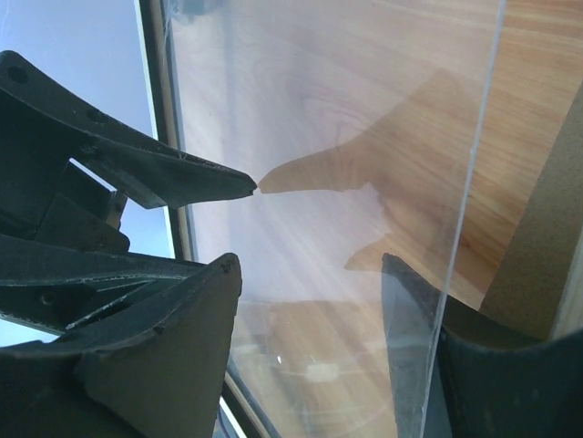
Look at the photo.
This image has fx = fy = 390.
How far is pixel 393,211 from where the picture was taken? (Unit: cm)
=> 16 centimetres
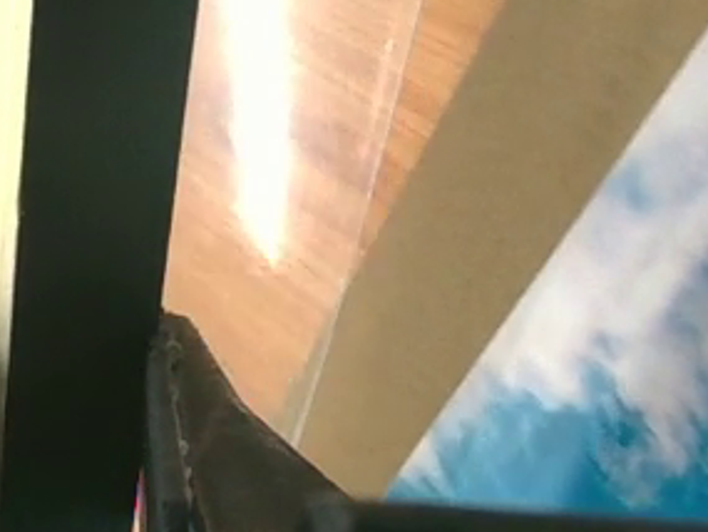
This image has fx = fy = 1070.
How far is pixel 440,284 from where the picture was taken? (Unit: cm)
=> 23 centimetres
